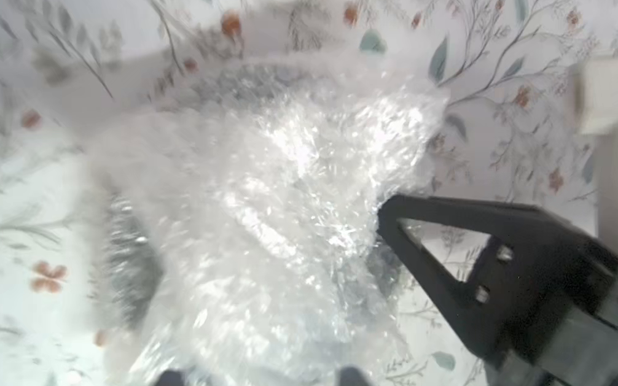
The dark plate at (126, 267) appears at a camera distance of 0.175 m.
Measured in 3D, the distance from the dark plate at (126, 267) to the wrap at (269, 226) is 0.064 m.
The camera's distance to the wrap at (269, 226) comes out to 0.174 m.
